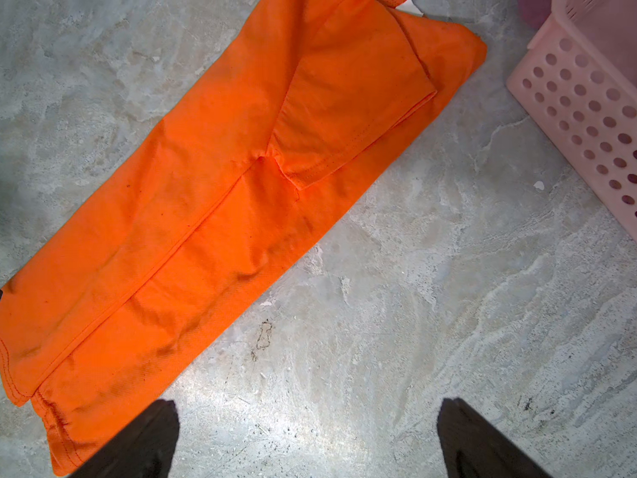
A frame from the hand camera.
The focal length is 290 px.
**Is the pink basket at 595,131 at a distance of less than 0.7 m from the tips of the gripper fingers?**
yes

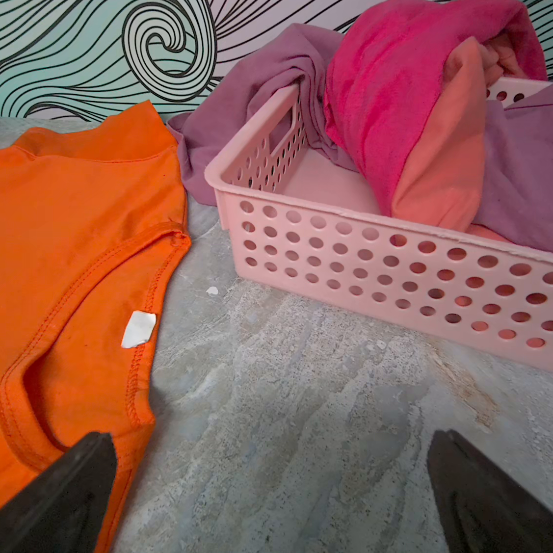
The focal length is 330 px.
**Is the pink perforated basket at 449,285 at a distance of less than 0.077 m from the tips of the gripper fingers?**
no

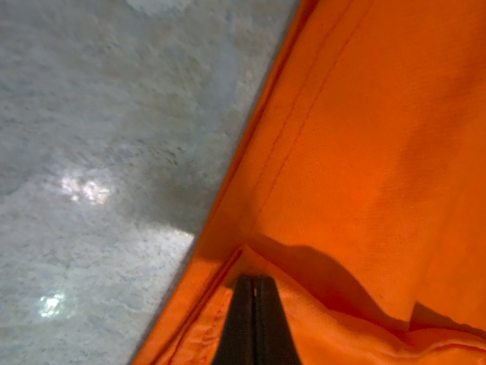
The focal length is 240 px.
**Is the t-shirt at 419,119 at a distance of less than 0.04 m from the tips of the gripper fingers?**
no

